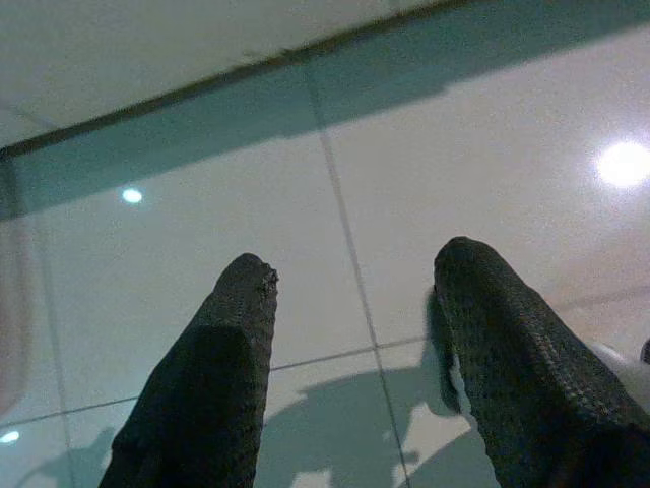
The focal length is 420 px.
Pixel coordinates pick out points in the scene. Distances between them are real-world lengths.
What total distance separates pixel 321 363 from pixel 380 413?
0.366 feet

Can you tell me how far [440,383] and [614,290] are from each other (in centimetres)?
28.2

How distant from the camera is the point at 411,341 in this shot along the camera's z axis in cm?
60.9

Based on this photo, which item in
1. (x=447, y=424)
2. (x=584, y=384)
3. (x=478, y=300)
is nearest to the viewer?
(x=584, y=384)

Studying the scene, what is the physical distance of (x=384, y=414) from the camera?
594mm

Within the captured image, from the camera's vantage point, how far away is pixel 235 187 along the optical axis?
665mm

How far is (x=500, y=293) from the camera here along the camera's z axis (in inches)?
2.94

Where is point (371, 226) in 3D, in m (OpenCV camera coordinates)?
(0.069, -0.035, 0.628)

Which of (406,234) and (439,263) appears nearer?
(439,263)

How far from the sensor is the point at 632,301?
56.8cm

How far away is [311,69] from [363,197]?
0.736ft

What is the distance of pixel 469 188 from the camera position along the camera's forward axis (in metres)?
0.610

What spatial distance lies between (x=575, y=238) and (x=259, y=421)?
0.631 metres

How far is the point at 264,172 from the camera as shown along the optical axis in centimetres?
65.9

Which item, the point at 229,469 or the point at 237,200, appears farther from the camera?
the point at 237,200

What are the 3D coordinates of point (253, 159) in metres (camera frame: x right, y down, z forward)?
(-0.118, -0.146, 0.663)

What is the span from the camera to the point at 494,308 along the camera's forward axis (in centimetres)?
7.4

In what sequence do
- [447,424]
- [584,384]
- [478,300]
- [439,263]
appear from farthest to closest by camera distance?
1. [447,424]
2. [439,263]
3. [478,300]
4. [584,384]

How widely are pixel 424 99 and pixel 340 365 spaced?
0.425 meters

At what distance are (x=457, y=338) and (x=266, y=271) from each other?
46 millimetres

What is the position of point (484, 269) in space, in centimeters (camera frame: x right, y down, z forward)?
(3.2, 0.4, 8.2)

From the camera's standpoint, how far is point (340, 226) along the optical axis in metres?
0.635

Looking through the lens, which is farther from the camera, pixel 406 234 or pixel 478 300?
pixel 406 234
